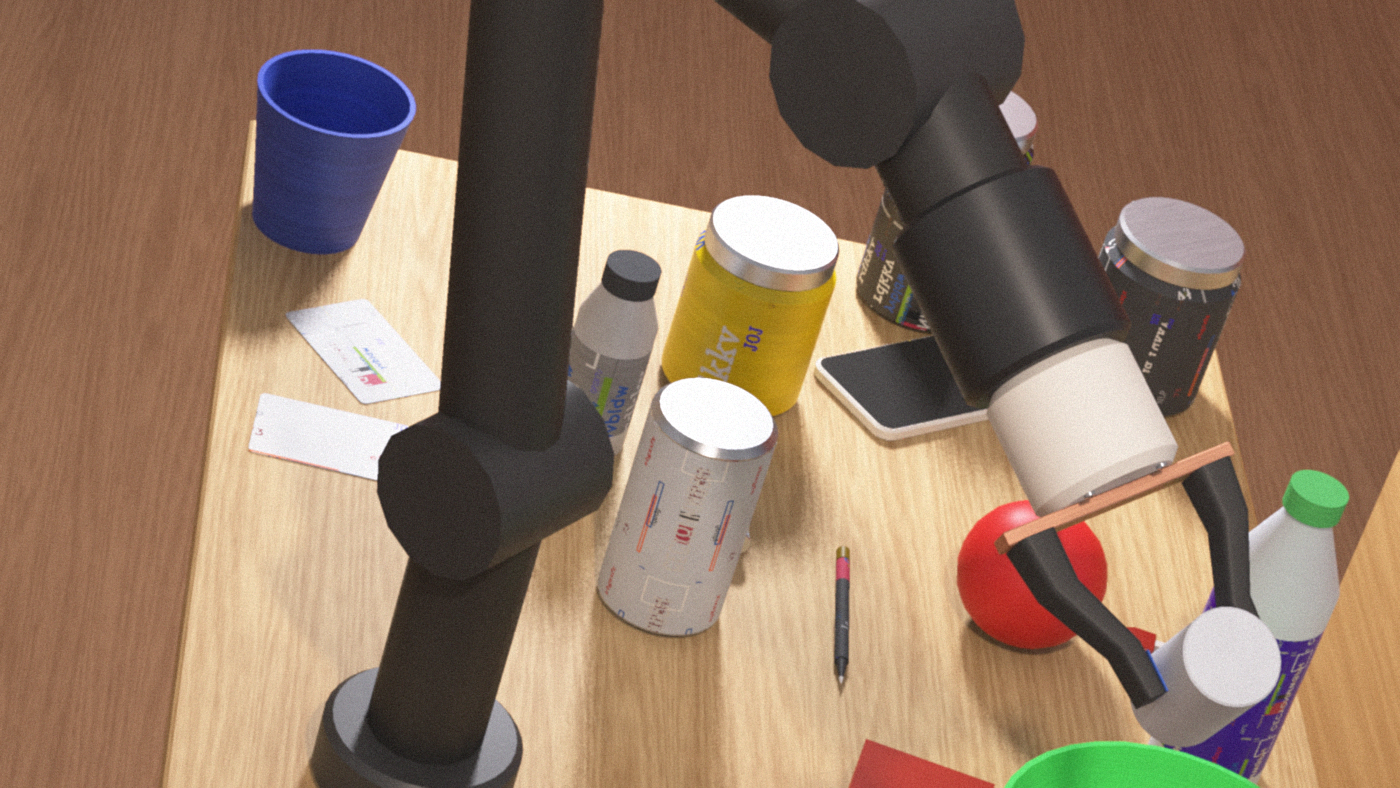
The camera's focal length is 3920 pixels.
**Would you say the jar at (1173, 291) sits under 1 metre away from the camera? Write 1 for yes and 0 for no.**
0

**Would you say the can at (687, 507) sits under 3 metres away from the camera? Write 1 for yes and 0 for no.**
1

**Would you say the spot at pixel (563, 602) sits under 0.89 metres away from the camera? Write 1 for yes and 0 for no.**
0

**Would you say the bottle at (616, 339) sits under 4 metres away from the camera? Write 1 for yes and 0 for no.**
1

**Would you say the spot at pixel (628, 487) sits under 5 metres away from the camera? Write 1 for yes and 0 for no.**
1

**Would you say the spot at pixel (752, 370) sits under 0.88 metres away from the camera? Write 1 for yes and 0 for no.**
0

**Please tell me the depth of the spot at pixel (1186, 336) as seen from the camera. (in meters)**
2.25

